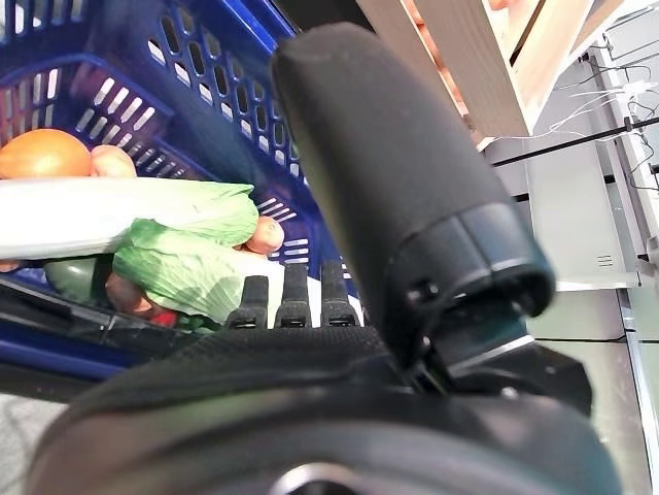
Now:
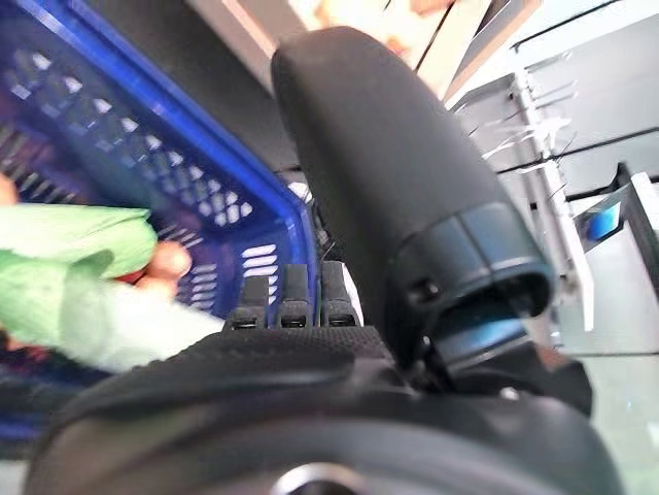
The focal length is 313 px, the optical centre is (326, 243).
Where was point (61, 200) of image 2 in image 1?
[171, 175]
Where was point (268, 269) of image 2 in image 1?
hidden
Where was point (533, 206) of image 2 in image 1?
[610, 180]
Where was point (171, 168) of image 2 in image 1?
[285, 140]
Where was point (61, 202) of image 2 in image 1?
[171, 177]
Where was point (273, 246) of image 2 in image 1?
hidden
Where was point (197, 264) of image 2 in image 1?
[288, 239]
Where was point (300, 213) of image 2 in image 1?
hidden
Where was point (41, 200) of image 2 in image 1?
[154, 175]
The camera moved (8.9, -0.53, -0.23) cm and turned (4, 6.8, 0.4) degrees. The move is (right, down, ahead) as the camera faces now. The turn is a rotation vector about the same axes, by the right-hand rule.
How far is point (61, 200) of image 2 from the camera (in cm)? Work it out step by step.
Match in image 1: (171, 175)
Lens distortion: small
Without the rotation = (171, 175) rotated by (-4, -6.8, -0.4) degrees = (124, 195)
Disparity in x = 124 − 61 = 63 px
Pixels from centre = 124 − 326 = -202 px
Depth = (focal length × move right − pixels from centre × move ahead) / disparity = (313 × 8.9 − (-202) × (-0.23)) / 63 = (2785.7 − 46.46) / 63 = 2739.24 / 63 = 43.5 cm
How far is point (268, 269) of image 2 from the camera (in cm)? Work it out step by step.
Match in image 1: hidden, so can't triangulate
Estimated depth ≈ 47.1 cm
